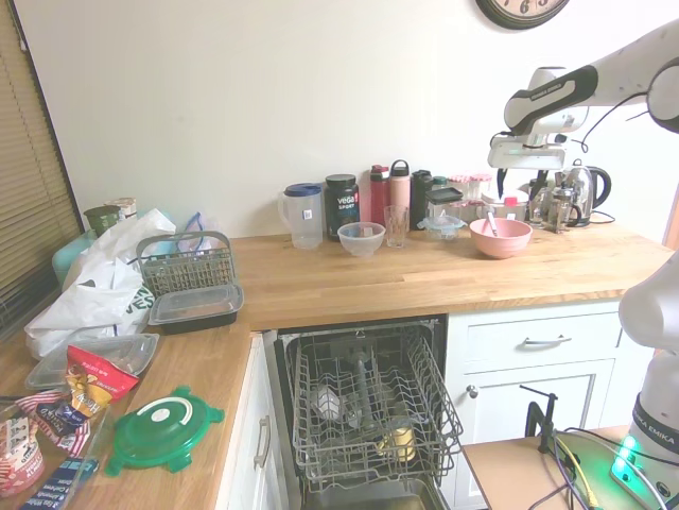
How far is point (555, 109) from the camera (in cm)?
82.5
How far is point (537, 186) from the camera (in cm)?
114.1
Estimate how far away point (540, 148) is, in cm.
106.4
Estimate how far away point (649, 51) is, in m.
0.66
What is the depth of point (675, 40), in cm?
61.8
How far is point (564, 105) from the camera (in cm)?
80.1
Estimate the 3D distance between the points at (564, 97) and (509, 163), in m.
0.31
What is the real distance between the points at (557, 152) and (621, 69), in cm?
38.4
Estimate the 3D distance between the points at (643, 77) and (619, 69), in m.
0.05
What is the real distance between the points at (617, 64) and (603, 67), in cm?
2.4
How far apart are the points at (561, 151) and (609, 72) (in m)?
0.37
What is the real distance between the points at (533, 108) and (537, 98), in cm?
2.3
